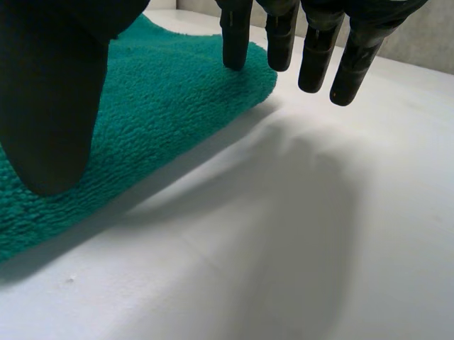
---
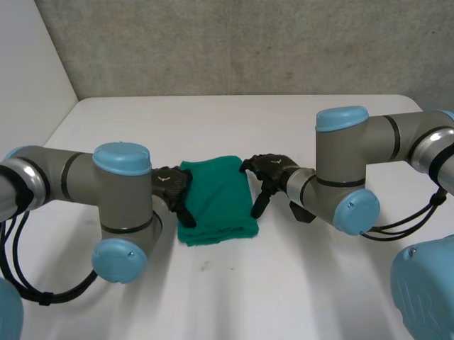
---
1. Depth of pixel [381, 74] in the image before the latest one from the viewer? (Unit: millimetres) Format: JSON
{"estimate_mm": 421}
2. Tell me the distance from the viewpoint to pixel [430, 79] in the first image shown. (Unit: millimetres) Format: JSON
{"estimate_mm": 422}
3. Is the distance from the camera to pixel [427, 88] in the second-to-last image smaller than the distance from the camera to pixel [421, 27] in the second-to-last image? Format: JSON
{"estimate": true}
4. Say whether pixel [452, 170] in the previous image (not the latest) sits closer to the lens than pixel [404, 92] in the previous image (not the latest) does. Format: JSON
{"estimate": true}
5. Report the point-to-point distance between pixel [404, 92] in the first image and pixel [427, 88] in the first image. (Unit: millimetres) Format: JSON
{"estimate_mm": 52}
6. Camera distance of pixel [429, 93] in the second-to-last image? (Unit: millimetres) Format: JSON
{"estimate_mm": 374}
